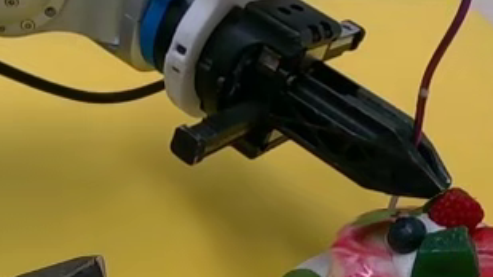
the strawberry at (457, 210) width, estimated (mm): 16
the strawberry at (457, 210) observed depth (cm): 21.6
